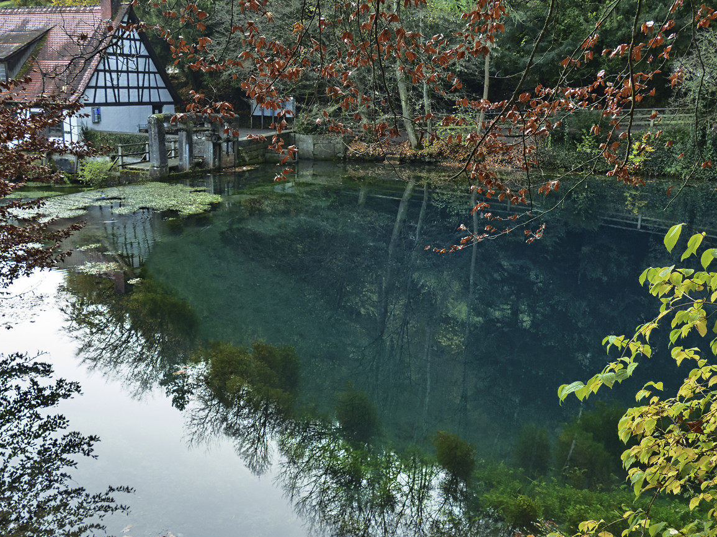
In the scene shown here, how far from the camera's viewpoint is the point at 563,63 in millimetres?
4529

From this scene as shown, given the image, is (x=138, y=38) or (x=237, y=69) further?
(x=138, y=38)

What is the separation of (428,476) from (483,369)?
10.2 ft

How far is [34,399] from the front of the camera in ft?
26.0

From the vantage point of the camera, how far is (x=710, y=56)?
22060 millimetres

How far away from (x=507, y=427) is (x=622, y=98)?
17.0 feet

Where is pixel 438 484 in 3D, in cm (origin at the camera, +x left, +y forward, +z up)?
(-91, 698, -246)

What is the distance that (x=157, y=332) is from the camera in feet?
33.8

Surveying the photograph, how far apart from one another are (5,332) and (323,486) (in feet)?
20.3

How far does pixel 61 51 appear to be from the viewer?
23.3 meters

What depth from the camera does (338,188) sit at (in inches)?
884

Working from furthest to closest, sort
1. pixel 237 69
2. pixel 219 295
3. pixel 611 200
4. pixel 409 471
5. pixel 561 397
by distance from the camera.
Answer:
pixel 611 200 → pixel 219 295 → pixel 409 471 → pixel 237 69 → pixel 561 397

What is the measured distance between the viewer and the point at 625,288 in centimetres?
1338

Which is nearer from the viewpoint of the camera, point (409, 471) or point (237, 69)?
point (237, 69)

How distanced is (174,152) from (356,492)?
67.0ft

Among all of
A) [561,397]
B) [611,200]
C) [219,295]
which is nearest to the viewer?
[561,397]

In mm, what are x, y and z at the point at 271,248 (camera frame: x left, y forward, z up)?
(2182, 15192, 510)

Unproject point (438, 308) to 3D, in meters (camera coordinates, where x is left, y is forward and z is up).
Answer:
(-1.59, 12.29, -0.81)

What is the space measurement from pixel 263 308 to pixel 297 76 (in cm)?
766

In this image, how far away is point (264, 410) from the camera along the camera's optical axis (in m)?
8.26

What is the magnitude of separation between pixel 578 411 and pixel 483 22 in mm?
5952

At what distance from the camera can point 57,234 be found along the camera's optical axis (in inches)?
368
